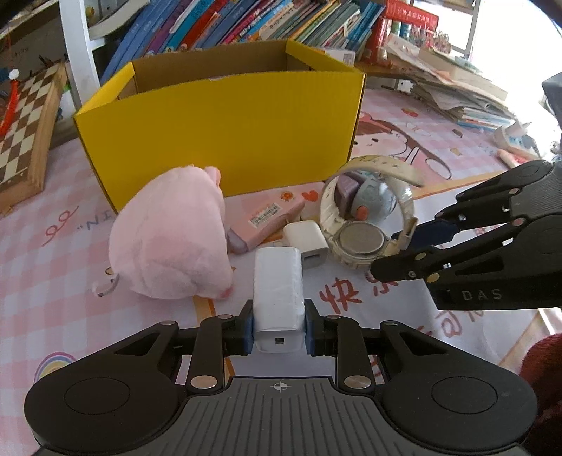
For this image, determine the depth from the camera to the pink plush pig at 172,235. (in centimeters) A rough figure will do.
13 centimeters
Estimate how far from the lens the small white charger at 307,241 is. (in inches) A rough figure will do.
7 inches
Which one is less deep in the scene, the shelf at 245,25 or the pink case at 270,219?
The pink case
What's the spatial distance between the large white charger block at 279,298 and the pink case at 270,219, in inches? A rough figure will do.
4 inches
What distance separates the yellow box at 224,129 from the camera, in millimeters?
191 millimeters
